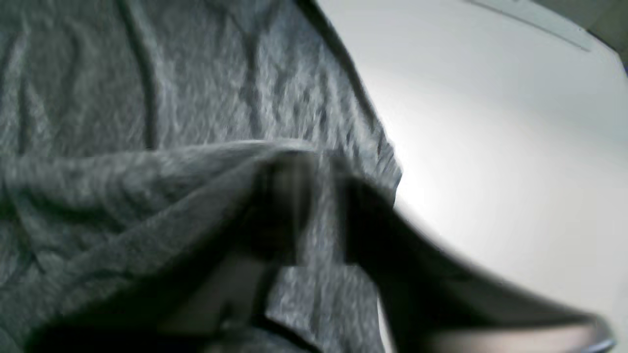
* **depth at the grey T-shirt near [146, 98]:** 19.3 cm
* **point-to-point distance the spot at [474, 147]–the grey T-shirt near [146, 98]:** 29.4 cm
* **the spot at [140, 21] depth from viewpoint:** 20.8 cm
